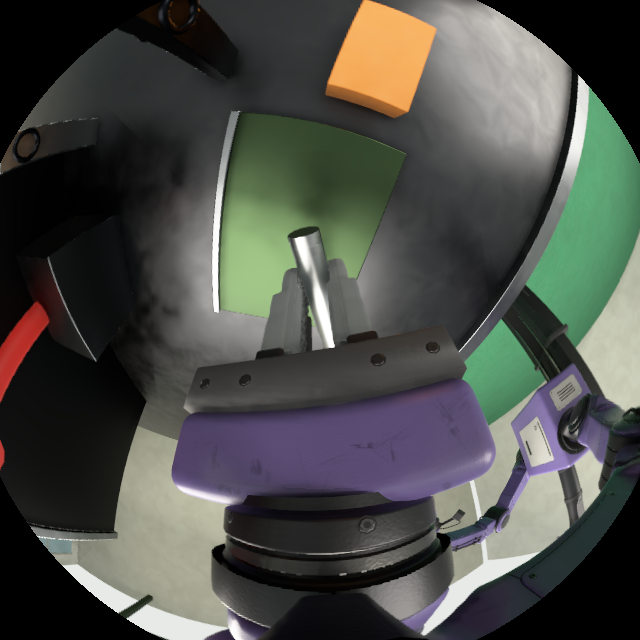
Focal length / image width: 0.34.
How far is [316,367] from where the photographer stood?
0.212ft

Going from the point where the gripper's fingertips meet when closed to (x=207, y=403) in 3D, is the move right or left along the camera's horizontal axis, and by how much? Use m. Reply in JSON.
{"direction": "left", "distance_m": 0.036}

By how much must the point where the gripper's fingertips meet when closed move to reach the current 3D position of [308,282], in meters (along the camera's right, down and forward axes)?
(-0.006, 0.004, -0.015)

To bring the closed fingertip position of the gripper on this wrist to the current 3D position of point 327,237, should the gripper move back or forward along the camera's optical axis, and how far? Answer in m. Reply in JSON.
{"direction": "forward", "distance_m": 0.080}

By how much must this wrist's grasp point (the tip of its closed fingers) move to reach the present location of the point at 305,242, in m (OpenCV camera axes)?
(-0.006, -0.016, -0.034)

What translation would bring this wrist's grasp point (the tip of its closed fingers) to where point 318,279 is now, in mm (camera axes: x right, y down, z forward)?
(1, 3, -17)

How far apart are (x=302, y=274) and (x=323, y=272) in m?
0.013

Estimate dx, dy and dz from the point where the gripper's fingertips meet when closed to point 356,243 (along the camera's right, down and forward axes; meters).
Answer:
(0.044, -0.061, 0.085)

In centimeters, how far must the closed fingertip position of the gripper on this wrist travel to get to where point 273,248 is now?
11.5

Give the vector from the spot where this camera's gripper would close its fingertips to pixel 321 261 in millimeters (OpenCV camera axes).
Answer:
(3, -8, -23)

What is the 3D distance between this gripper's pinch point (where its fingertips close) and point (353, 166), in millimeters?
136

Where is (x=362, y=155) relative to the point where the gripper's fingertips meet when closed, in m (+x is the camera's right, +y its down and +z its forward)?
(0.045, -0.138, 0.019)

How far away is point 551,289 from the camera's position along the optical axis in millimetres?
1255

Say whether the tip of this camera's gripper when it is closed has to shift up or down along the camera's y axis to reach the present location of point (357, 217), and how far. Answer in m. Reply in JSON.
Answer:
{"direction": "up", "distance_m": 0.085}

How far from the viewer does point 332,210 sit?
210 mm

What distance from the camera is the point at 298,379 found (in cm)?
6.3

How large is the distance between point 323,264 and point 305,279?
15mm

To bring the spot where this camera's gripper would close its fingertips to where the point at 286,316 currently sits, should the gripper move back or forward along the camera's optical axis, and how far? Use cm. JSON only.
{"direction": "back", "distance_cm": 4.8}

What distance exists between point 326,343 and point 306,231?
9.0cm

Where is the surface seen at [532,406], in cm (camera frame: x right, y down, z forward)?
(59.9, 24.4, 35.6)
